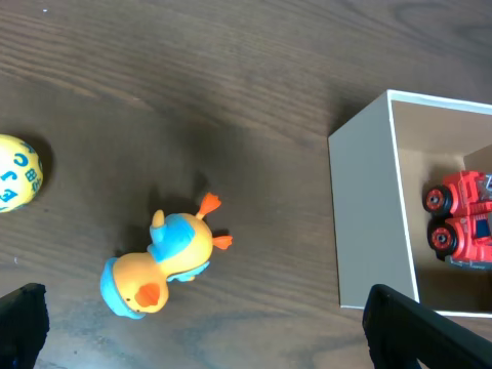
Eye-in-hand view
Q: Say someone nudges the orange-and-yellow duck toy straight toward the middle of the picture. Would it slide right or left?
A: right
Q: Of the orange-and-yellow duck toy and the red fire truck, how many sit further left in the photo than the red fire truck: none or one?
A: one
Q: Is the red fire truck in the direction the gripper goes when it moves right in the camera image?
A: yes
